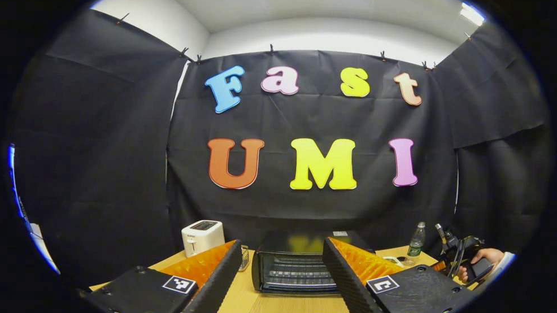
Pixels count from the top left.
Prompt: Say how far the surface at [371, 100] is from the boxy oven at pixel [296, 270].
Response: 40.4 inches.

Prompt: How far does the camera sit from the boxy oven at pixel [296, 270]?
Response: 18.4 inches.

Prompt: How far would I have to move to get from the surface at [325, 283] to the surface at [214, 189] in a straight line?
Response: 27.5 inches.

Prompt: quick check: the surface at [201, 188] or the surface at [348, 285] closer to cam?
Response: The surface at [348, 285].

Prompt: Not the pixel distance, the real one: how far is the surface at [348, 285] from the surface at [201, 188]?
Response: 35.9 inches.

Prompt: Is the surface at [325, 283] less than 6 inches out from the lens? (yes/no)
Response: No.

